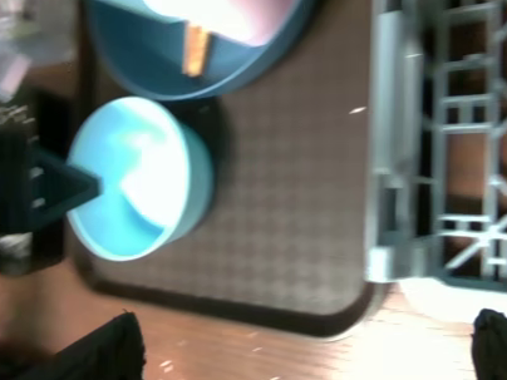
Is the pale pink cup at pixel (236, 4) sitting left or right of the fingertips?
left
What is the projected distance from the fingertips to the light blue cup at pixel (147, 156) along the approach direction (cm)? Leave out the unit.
25.6
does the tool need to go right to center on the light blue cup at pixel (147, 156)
No.
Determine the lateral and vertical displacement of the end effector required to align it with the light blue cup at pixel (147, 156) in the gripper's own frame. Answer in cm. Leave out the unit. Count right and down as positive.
-13.0, 4.0
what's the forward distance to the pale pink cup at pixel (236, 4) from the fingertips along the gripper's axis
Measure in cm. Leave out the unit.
18.4
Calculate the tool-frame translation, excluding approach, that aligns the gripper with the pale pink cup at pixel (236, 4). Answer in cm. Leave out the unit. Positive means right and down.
-3.7, -7.5
